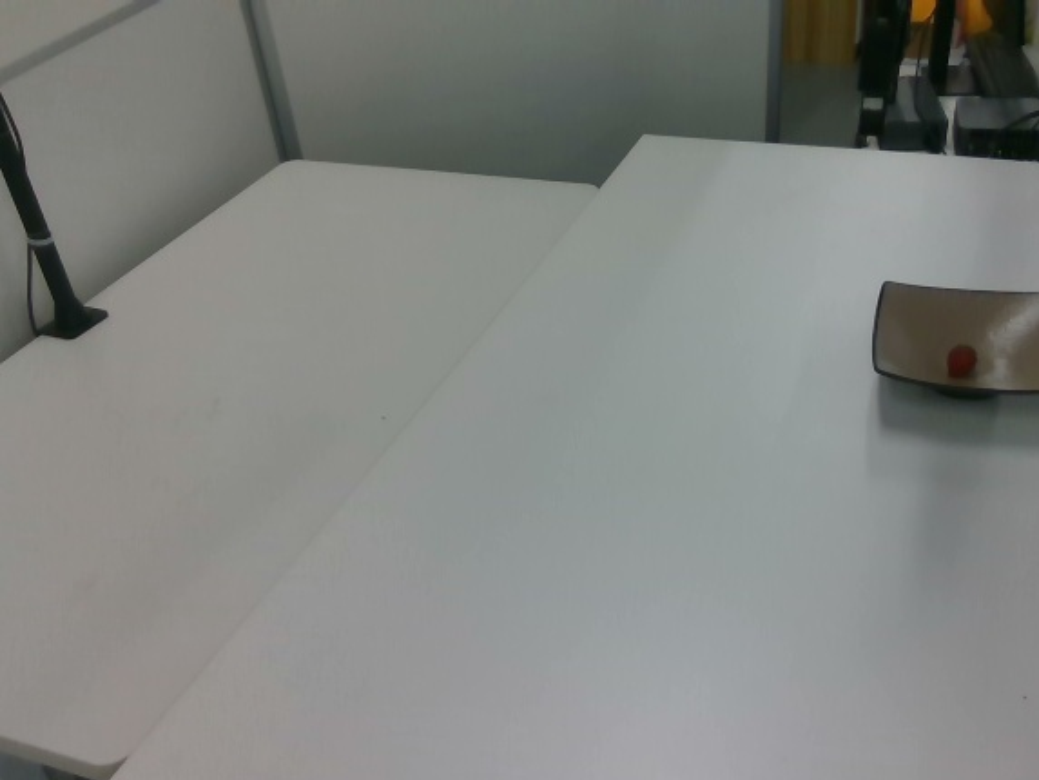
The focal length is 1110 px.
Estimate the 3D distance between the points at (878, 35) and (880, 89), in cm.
4.5
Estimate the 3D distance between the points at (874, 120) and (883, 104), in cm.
1.6
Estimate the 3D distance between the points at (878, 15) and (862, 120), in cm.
8.9
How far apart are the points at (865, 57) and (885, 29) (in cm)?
2.6
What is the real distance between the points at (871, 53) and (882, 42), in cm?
1.2
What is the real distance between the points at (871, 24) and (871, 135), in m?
0.10
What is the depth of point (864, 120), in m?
0.98
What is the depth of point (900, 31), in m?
0.96
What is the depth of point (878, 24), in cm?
92.7
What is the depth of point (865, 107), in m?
0.98
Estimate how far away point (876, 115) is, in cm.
97.8
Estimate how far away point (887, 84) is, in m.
0.94
